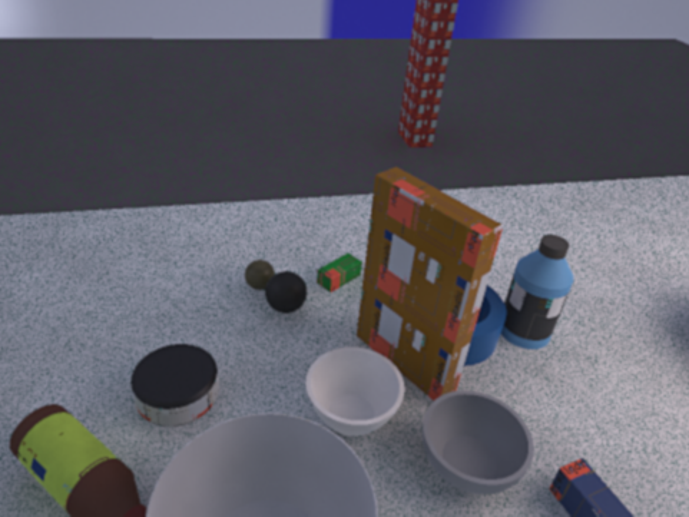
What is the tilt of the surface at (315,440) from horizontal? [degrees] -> around 85°
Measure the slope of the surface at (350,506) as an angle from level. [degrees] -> around 68°
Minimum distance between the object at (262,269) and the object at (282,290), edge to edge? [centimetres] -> around 0.8cm
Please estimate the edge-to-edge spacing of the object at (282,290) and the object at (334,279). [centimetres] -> around 3.6cm
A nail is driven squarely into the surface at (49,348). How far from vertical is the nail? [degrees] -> around 0°
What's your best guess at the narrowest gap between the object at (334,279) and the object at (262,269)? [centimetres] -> around 5.5cm
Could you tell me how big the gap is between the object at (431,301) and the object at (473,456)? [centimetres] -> around 1.9cm
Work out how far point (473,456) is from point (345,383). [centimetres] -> around 14.3cm
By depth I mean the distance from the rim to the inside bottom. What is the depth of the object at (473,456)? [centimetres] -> around 3.9cm
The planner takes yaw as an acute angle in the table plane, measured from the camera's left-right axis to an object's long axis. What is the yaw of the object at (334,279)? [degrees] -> around 46°
